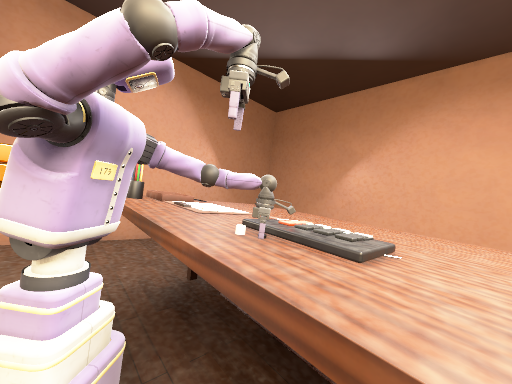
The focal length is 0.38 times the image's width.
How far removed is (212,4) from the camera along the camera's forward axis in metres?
2.375

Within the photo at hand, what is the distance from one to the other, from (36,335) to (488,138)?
3.997 m

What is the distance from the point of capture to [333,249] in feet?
2.056

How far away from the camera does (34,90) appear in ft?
0.987

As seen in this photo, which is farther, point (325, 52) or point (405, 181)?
point (405, 181)

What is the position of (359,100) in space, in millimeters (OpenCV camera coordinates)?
(1832, -1619, 3745)

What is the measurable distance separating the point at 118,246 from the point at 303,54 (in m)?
3.709

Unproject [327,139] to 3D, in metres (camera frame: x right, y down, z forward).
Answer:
(1.395, -1.024, 4.128)

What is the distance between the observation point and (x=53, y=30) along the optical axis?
254.4 cm

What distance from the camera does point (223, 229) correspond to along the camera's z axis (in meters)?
0.812

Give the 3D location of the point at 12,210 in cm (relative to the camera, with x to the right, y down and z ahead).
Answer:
(-46.8, 3.6, 40.6)

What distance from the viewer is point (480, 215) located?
2.541m

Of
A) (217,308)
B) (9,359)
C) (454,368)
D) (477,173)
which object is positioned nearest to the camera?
(454,368)

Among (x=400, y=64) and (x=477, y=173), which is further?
(x=400, y=64)

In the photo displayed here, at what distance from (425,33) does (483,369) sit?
132.95 inches

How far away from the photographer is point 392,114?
3341 mm

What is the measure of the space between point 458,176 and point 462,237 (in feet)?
2.526

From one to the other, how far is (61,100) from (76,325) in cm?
48.5

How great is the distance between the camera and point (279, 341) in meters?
1.406

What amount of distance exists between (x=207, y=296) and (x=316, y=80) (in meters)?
3.620

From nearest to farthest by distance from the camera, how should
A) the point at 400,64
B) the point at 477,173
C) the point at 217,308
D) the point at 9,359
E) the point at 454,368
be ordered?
the point at 454,368 < the point at 9,359 < the point at 217,308 < the point at 477,173 < the point at 400,64

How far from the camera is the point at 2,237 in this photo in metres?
2.410

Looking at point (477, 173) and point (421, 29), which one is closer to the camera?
point (421, 29)
